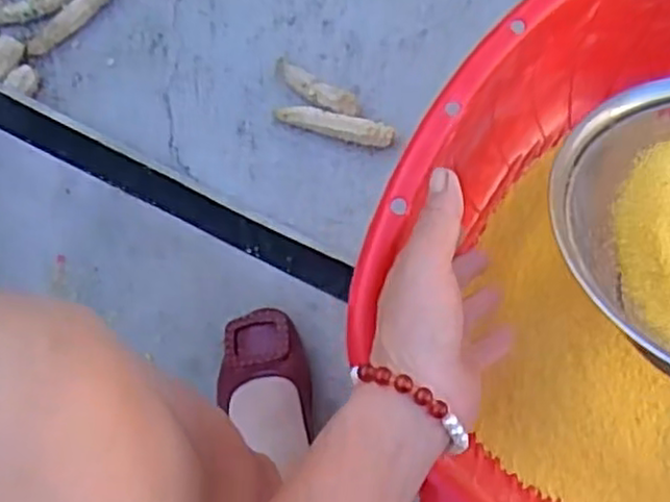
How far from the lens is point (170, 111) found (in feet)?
2.701

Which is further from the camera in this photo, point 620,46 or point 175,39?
point 175,39

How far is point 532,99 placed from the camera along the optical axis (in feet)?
1.829

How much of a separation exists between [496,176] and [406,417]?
0.301 m

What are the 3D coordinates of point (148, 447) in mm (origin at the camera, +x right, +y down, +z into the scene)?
(-70, 75, 284)

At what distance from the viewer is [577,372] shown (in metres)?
0.522

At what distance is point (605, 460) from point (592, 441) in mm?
17

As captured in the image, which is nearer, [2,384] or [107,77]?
[2,384]

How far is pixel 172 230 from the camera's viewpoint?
0.766 metres

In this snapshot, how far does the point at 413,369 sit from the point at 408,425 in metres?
0.024

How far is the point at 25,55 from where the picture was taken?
0.848m

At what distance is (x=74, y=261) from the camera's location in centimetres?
76.7

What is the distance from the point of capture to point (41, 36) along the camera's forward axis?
852 millimetres

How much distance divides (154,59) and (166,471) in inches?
25.44

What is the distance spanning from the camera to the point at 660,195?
46.8 cm

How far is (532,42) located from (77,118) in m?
0.525

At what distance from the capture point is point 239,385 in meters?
0.679

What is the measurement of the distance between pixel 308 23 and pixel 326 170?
7.14 inches

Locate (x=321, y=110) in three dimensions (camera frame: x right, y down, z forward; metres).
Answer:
(-0.013, -0.146, 0.782)

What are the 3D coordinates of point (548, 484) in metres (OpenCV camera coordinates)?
(0.150, 0.165, 0.506)

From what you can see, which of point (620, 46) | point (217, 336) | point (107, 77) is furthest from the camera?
point (107, 77)

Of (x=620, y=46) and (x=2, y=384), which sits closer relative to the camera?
(x=2, y=384)

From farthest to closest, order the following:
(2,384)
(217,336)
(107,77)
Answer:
1. (107,77)
2. (217,336)
3. (2,384)
